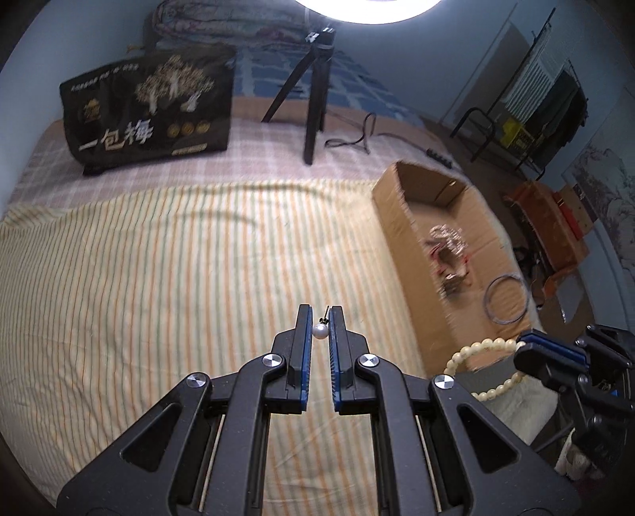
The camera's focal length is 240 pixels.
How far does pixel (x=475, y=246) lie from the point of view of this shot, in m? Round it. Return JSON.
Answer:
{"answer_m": 0.33}
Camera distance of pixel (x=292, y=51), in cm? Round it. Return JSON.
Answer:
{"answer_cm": 78}
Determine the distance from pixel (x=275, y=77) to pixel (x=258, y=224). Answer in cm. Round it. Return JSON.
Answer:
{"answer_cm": 55}
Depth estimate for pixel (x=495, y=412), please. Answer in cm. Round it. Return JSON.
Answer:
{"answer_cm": 20}
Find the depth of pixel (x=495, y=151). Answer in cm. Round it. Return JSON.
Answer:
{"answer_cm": 196}
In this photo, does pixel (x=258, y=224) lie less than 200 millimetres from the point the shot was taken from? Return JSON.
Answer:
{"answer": false}
